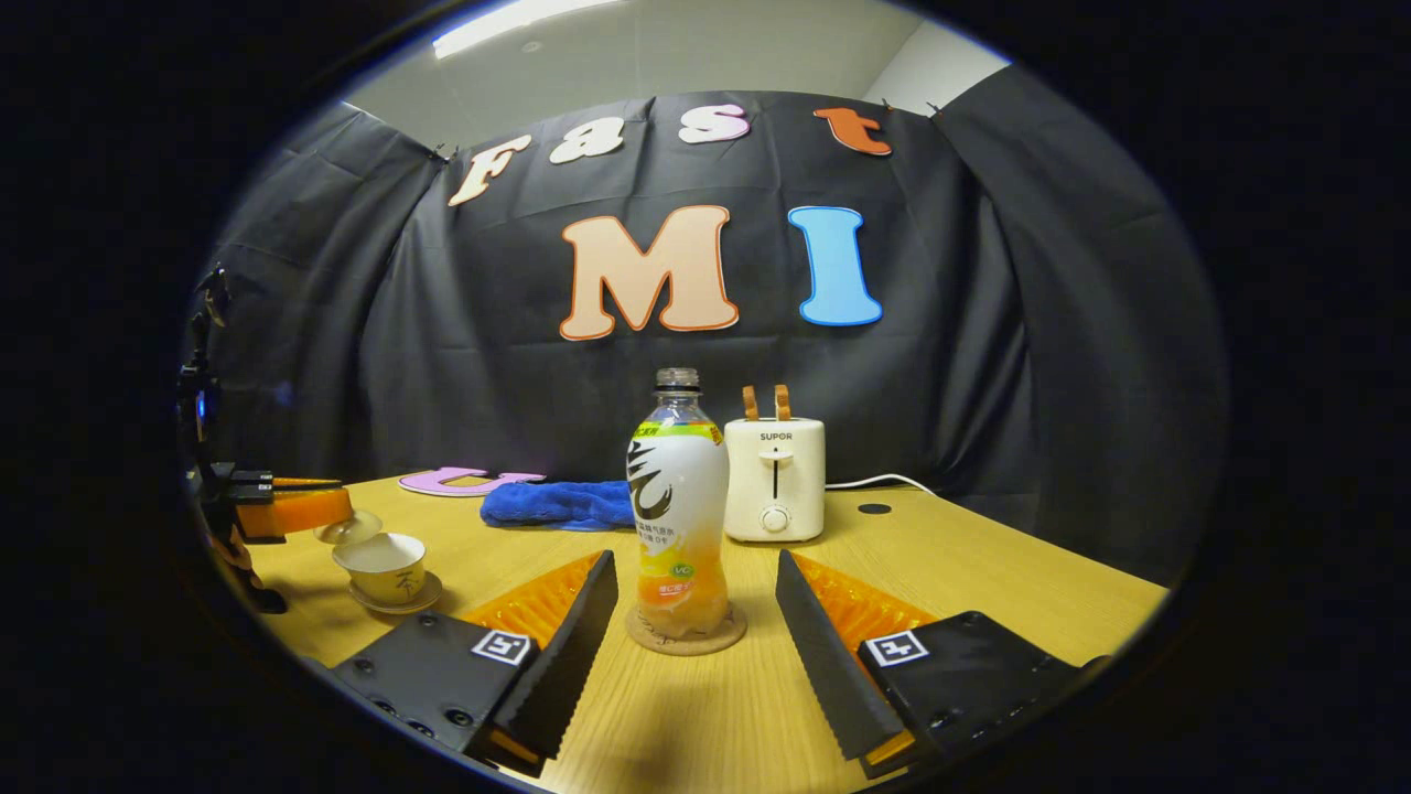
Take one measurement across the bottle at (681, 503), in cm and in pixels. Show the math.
Actual size ≈ 5.4 cm
Opposite edges: (633, 503), (724, 503)
Size in pixels = 724 − 633 = 91 px
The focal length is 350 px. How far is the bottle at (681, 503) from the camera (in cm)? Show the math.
Depth = focal length × actual size / size in pixels = 350 × 5.4 / 91 = 20.8 cm
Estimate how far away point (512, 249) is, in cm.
72.4
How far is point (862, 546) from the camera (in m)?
0.38
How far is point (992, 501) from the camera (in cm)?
58.0
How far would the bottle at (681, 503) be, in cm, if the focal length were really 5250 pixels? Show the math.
Depth = focal length × actual size / size in pixels = 5250 × 5.4 / 91 = 311.5 cm
